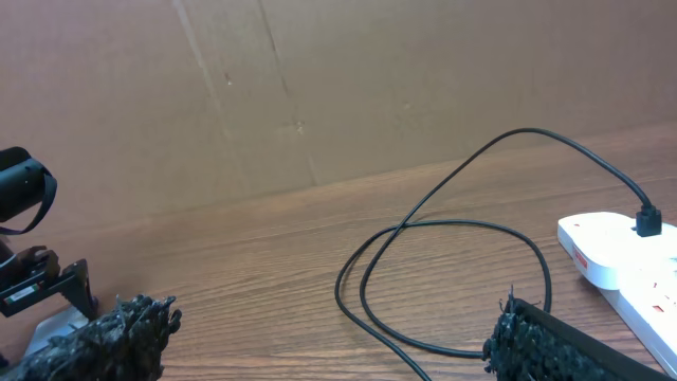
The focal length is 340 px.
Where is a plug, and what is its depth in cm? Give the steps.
Pixel: (650, 220)
Edges: (648, 206), (648, 235)
Size in the image = 235 - 206 = 29 px
Actual size: about 2.2 cm
Depth = focal length * actual size / size in the image = 340 * 2.2 / 29 = 25.8 cm
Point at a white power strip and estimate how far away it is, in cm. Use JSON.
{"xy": [626, 262], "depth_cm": 25.6}
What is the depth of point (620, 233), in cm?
27.6
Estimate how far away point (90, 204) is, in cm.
77.0
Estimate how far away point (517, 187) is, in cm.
47.5
